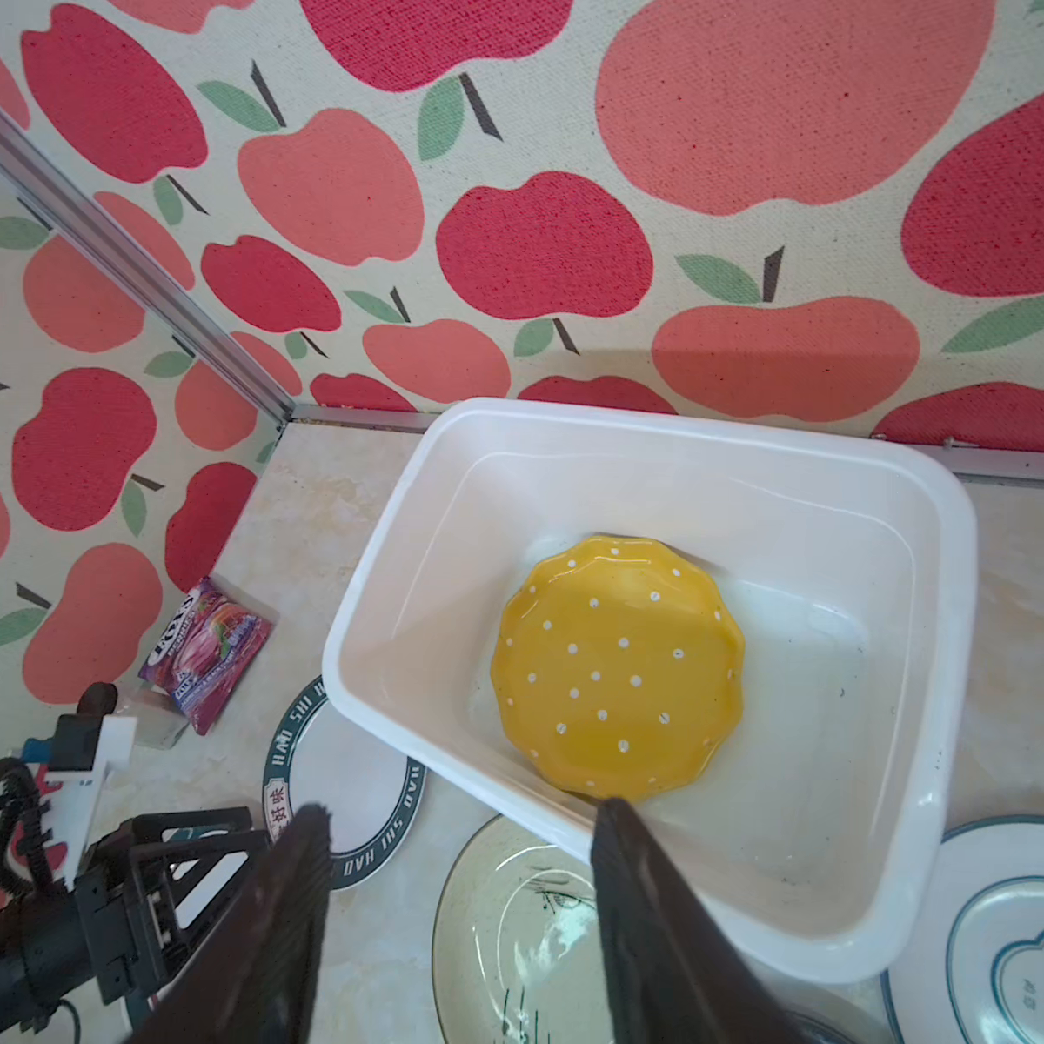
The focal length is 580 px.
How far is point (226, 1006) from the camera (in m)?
0.06
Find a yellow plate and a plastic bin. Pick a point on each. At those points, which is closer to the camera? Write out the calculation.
Yellow plate: pixel (621, 646), depth ≈ 45.9 cm
Plastic bin: pixel (830, 531), depth ≈ 37.5 cm
Compare the depths: 37.5 < 45.9
Closer: plastic bin
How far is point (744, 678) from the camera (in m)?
0.44
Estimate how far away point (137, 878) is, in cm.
32.0
